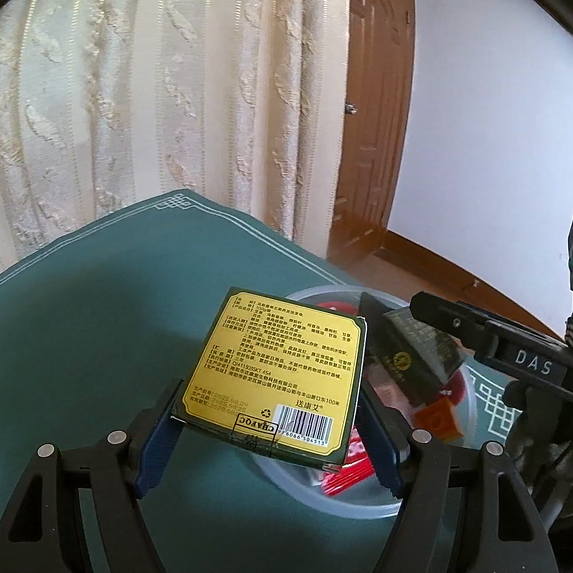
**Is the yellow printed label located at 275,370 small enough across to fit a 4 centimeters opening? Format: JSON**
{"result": false}

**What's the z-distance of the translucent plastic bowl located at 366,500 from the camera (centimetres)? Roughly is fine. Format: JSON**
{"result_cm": 15}

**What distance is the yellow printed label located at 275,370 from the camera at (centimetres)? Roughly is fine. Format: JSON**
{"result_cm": 10}

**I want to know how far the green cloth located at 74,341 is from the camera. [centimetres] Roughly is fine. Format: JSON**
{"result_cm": 25}

